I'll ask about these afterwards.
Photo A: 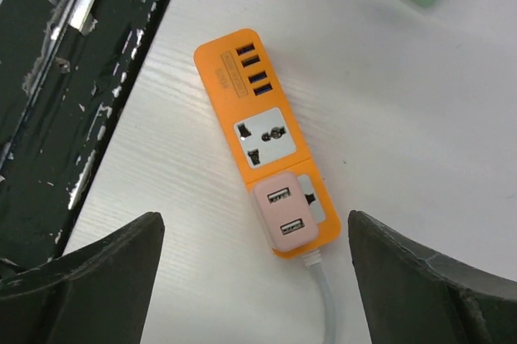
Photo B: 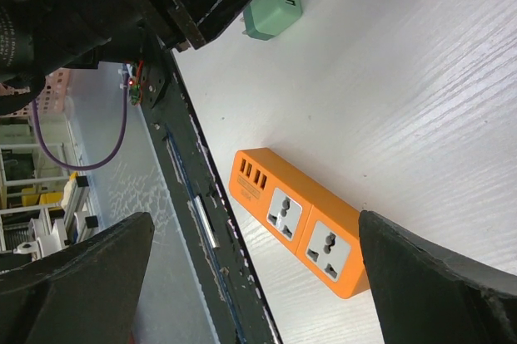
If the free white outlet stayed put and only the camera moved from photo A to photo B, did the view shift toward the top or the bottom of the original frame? the top
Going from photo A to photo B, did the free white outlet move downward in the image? yes
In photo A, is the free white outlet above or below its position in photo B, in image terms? above
